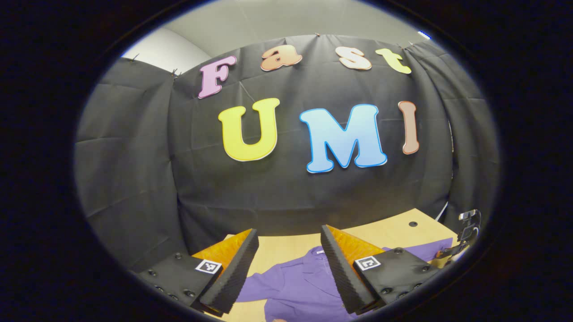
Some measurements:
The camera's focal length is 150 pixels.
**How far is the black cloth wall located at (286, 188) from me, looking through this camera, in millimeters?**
Depth: 726 millimeters.

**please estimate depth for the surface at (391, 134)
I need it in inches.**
23.9 inches or so.

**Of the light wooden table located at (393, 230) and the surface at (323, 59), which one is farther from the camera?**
It's the surface at (323, 59).

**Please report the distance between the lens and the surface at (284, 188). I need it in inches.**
I'd estimate 28.7 inches.

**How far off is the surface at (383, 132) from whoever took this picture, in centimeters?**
Close to 61.9 centimeters.

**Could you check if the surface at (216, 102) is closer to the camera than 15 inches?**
no

